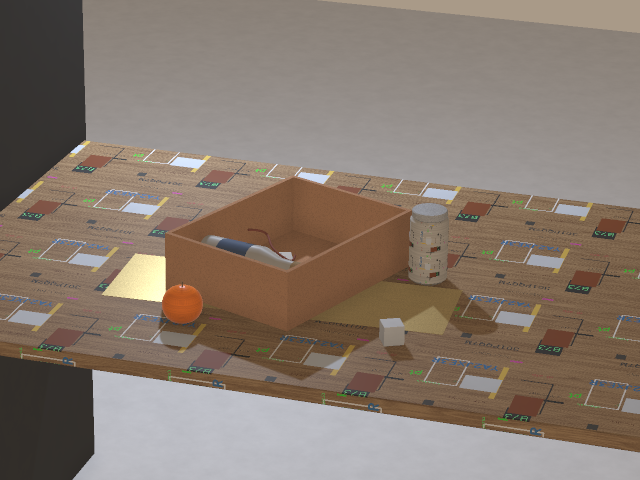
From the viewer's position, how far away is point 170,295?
4115 millimetres

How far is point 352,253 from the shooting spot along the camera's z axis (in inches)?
166.67

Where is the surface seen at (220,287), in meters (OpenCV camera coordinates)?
(-0.189, 0.090, 4.192)

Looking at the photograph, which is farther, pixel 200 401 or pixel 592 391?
pixel 200 401

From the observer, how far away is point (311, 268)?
4133 millimetres

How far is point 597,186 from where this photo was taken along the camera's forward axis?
708.2 centimetres

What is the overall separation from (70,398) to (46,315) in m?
1.032

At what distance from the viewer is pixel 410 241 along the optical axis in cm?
431.2

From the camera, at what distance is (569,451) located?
542.4 centimetres

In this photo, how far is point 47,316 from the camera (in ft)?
13.668

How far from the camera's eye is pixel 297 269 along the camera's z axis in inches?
161.29

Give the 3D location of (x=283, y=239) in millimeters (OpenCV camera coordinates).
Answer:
(-75, -1, 4521)

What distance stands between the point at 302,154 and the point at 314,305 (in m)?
3.163

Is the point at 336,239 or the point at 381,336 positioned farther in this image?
the point at 336,239

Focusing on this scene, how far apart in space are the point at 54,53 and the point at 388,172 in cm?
249.1

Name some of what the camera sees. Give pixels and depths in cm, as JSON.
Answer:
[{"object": "jar", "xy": [428, 244], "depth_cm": 428.5}]

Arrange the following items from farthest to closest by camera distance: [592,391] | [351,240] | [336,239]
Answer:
1. [336,239]
2. [351,240]
3. [592,391]

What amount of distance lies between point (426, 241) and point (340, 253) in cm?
18.9
